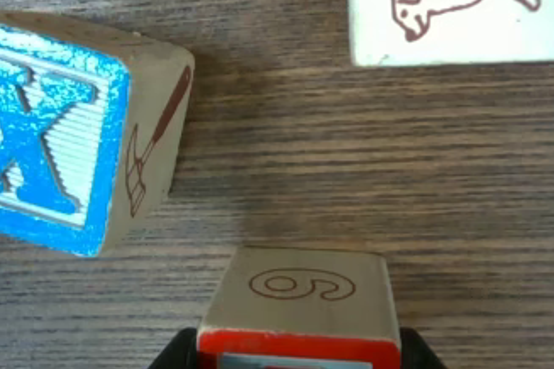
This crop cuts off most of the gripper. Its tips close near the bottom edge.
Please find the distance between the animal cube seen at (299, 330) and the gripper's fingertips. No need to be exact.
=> About 2 centimeters.
